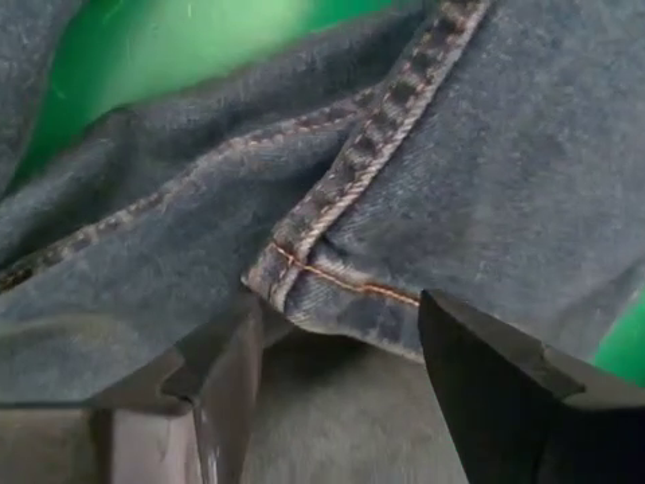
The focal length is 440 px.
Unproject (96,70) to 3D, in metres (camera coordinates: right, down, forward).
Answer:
(-0.071, -0.054, 0.131)

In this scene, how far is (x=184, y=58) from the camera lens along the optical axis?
0.139m

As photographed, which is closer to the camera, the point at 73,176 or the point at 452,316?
the point at 452,316

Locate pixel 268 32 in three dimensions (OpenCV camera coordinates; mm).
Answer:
(-18, -70, 145)

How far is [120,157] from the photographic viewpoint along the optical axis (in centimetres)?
13.6

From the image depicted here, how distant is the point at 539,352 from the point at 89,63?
0.143 m

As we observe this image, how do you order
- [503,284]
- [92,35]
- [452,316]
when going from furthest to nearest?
[503,284], [92,35], [452,316]

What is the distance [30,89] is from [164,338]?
0.285 feet

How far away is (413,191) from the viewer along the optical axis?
154mm

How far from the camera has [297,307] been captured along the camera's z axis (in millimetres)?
146

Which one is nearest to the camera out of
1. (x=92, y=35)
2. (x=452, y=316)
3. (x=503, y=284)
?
(x=452, y=316)

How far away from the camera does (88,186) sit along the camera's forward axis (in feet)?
0.438

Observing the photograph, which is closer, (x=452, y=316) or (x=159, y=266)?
(x=452, y=316)

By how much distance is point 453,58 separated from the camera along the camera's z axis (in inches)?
6.01

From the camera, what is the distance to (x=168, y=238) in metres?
0.141

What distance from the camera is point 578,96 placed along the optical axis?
0.576ft

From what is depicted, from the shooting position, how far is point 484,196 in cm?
16.7

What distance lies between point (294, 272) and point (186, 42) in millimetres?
83

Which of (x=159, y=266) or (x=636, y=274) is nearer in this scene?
(x=159, y=266)

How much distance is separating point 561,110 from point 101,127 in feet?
0.550

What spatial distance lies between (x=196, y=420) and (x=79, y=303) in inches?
3.80

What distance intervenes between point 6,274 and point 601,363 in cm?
30.3

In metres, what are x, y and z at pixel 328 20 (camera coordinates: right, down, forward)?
(0.002, -0.077, 0.151)
